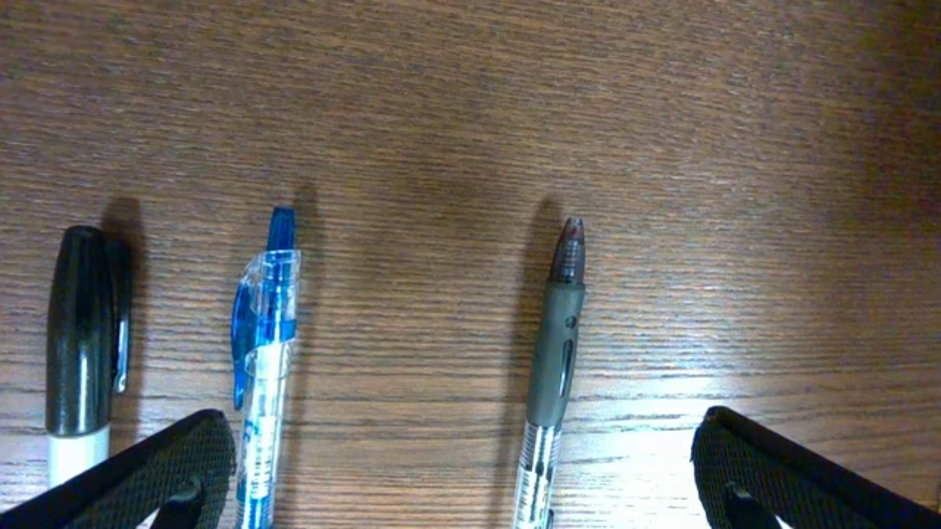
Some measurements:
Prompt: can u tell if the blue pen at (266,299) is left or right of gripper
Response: left

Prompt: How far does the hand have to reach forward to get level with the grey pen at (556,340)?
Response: Still 0.034 metres.

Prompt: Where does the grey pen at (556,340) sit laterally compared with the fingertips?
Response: Looks like 0.023 metres to the right.

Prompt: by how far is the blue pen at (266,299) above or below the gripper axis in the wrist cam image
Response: Roughly 0.013 metres up.

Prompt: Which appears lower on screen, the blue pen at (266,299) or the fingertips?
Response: The fingertips are lower in the 2D image.

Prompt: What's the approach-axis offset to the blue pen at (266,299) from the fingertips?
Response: About 0.030 metres, forward only.

